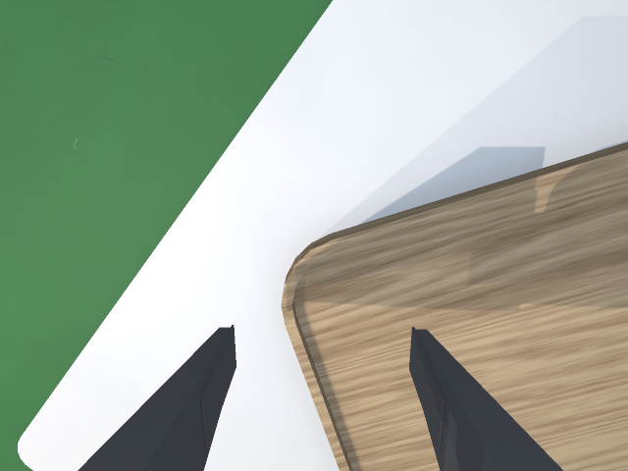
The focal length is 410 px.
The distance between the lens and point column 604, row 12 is six inches.
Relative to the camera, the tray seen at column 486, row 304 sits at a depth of seven inches.
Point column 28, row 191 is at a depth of seven inches.
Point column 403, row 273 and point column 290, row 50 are four inches apart.
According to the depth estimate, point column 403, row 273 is seven inches from the camera.
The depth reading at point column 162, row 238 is seven inches.
